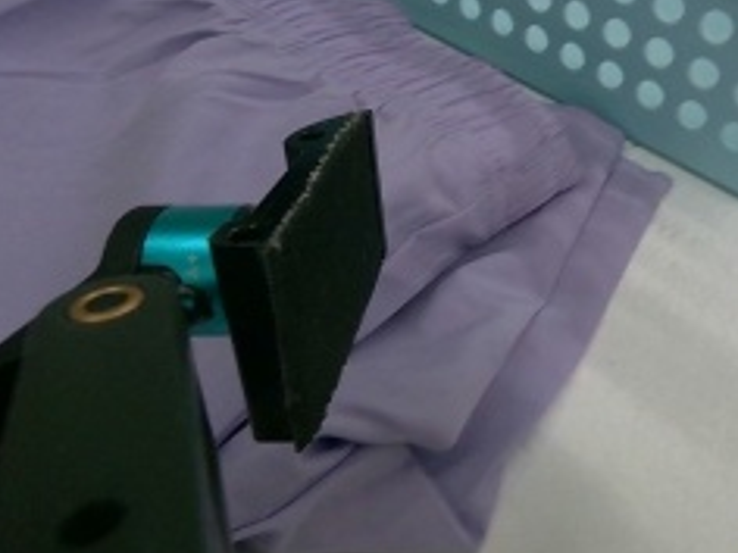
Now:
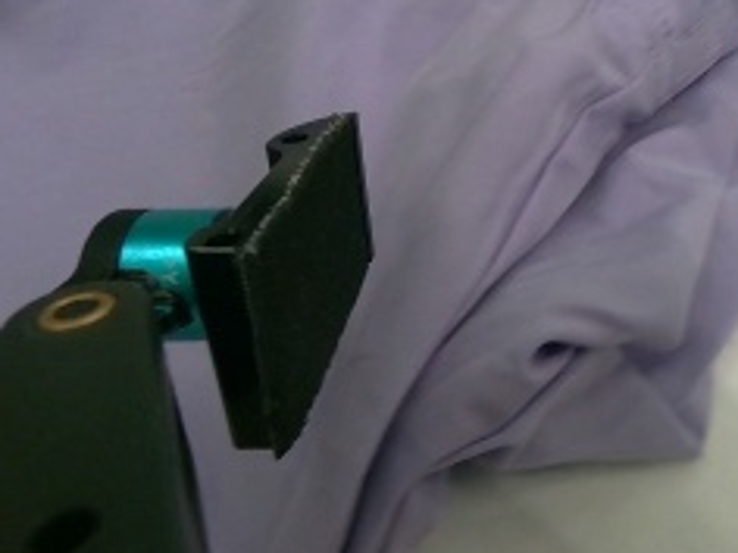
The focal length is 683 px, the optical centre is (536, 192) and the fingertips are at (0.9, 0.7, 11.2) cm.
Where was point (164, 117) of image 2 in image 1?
[35, 209]
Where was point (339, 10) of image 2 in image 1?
[211, 128]
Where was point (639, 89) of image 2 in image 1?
[470, 216]
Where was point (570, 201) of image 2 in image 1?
[390, 312]
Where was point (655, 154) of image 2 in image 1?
[483, 274]
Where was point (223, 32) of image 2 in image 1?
[109, 136]
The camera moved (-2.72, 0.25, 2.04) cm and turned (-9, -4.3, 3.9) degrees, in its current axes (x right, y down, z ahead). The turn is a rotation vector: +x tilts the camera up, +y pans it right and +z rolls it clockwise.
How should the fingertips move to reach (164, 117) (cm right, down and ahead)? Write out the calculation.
Same point in image 1: (35, 209)
Lens distortion: small
Corrected for the turn = (35, 209) rotated by (9, 4.3, -3.9) degrees = (106, 134)
Disparity in x = 106 − 164 = -58 px
Pixels from centre = 106 − 536 = -430 px
Depth = (focal length × move right − pixels from centre × move ahead) / disparity = (683 × (-2.72) − (-430) × 2.04) / (-58) = (-1857.76 − (-877.2)) / (-58) = -980.56 / (-58) = 16.9 cm
Right of the camera = (x − centre x) × depth / focal length = (164 − 536) × 16.9 / 683 = -9.2 cm
Down from the camera = (y − centre y) × depth / focal length = (117 − 192) × 16.9 / 683 = -1.9 cm
Offset = (right, down, depth) − fingertips = (-9.2, -1.9, 16.9) − (0.9, 0.7, 11.2) = (-10.1, -2.6, 5.7) cm
Would the fingertips close on that exact spot? no
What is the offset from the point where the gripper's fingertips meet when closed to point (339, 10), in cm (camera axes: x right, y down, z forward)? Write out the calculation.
Same point in image 1: (211, 128)
Lens distortion: small
Corrected for the turn = (211, 128) rotated by (9, 4.3, -3.9) degrees = (258, 42)
Disparity in x = 258 − 339 = -81 px
Pixels from centre = 258 − 536 = -278 px
Depth = (focal length × move right − pixels from centre × move ahead) / disparity = (683 × (-2.72) − (-278) × 2.04) / (-81) = (-1857.76 − (-567.12)) / (-81) = -1290.64 / (-81) = 15.9 cm
Right of the camera = (x − centre x) × depth / focal length = (339 − 536) × 15.9 / 683 = -4.6 cm
Down from the camera = (y − centre y) × depth / focal length = (10 − 192) × 15.9 / 683 = -4.2 cm
Offset = (right, down, depth) − fingertips = (-4.6, -4.2, 15.9) − (0.9, 0.7, 11.2) = (-5.5, -4.9, 4.7) cm
Would the fingertips close on that exact spot? no
